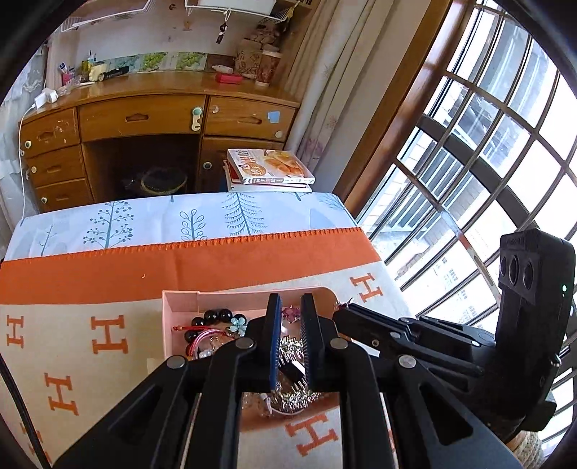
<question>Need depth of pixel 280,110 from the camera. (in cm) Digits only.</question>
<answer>71.0</answer>
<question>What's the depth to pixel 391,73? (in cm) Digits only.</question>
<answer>49.6</answer>
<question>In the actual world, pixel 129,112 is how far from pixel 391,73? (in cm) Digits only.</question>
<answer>86.8</answer>
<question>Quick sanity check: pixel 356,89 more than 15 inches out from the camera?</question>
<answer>Yes.</answer>
